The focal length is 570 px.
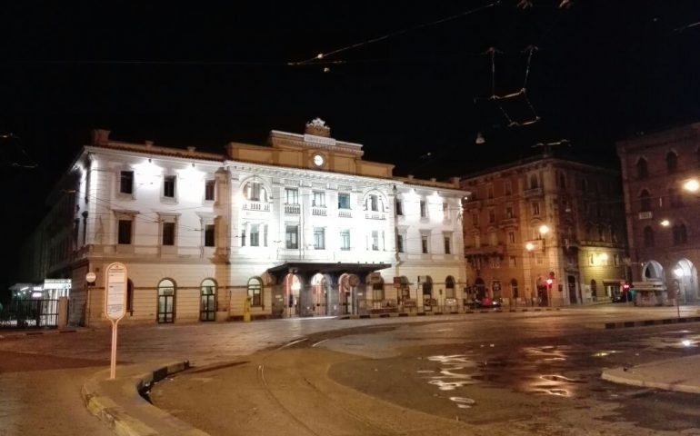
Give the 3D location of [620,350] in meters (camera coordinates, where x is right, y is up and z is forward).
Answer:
(7.75, -3.79, 16.20)

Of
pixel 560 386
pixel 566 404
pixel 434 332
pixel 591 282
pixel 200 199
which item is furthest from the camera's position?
pixel 591 282

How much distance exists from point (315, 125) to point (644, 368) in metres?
39.2

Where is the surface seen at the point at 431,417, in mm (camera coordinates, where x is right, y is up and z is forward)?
(1083, -2657, 7531)

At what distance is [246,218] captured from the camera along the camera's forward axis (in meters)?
43.5

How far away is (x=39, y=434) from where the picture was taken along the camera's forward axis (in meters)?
6.70

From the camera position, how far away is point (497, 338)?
21.0 metres

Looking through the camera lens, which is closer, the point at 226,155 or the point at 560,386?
the point at 560,386

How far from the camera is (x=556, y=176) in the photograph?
6353 centimetres

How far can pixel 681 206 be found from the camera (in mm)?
54719

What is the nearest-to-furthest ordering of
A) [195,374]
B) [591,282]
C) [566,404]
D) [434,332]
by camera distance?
[566,404] < [195,374] < [434,332] < [591,282]

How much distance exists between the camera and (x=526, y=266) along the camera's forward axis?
64.3m

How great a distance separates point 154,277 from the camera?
39.7m

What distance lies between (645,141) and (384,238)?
29392 mm

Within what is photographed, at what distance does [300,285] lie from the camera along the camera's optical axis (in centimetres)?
4547

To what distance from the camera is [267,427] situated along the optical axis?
23.4ft

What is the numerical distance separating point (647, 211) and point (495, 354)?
4987cm

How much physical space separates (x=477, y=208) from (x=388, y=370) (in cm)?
5941

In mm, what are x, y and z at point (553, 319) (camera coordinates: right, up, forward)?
(12247, -6110, 34094)

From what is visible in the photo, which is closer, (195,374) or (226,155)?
(195,374)

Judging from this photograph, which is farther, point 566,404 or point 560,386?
point 560,386

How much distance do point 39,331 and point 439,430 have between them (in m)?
28.8

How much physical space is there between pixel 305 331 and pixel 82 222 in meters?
22.3
